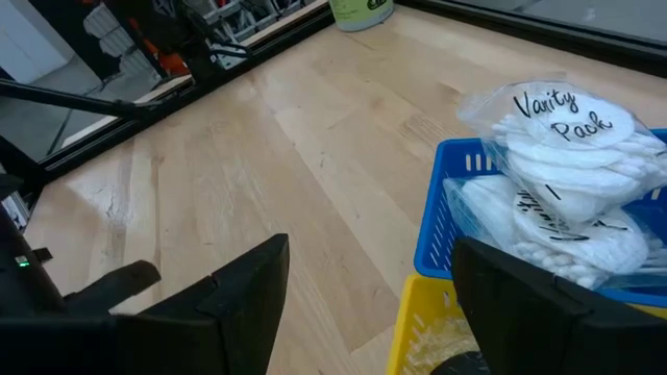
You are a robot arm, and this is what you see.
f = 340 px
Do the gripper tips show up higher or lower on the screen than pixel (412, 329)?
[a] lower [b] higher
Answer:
b
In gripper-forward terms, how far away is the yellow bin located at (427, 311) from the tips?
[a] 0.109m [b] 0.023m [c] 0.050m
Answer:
c
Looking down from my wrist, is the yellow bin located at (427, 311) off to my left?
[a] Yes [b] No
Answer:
b
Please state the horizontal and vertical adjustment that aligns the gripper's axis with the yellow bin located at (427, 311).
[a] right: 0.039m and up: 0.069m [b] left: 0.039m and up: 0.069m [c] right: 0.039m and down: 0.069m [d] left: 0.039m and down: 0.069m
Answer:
c
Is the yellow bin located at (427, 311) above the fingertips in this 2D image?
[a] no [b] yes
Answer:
a
